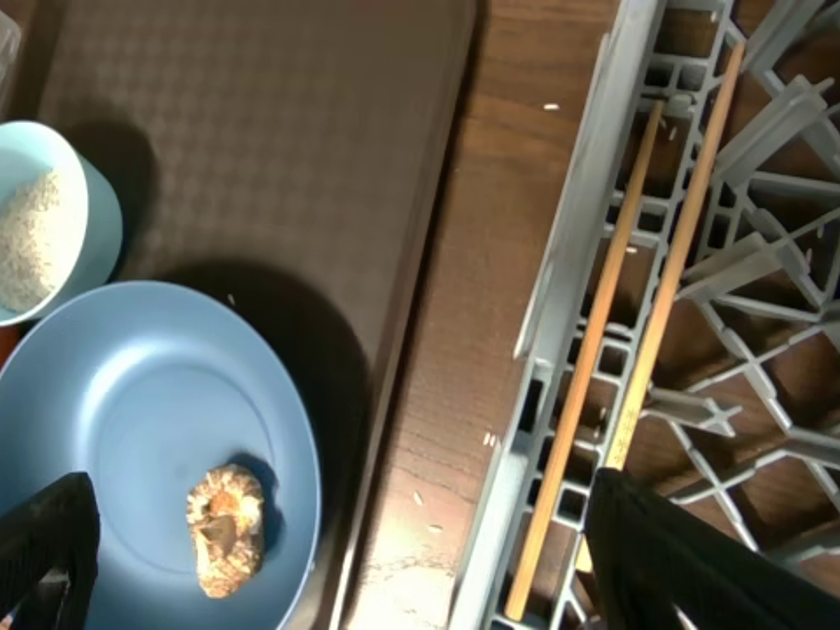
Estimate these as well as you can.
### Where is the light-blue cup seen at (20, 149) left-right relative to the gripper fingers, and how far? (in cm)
19.9 centimetres left

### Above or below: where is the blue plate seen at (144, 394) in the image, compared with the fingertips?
above

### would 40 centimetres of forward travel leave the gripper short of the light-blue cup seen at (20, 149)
nope

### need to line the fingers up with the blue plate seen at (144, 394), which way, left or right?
left

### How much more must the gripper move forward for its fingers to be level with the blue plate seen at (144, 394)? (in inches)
8.2 inches

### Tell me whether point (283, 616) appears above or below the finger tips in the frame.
below

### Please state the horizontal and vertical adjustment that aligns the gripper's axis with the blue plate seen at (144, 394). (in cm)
11.9 centimetres left; 11.0 centimetres down

